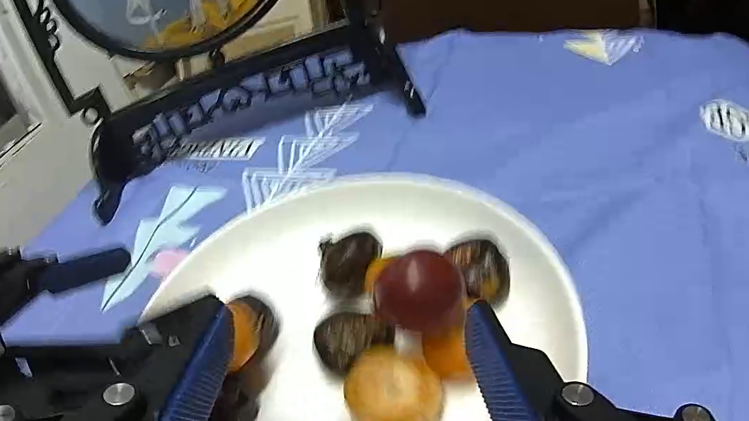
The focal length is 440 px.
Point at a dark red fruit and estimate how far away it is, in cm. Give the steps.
Position in the image: (417, 294)
Edge pixels: (373, 291), (463, 291)
Size in pixels = 463 - 373 = 90 px
Real size ≈ 3.9 cm
Depth = focal length * real size / size in pixels = 440 * 3.9 / 90 = 19.1 cm
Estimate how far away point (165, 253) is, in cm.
35.6
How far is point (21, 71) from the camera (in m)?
1.04
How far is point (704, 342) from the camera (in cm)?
16.0
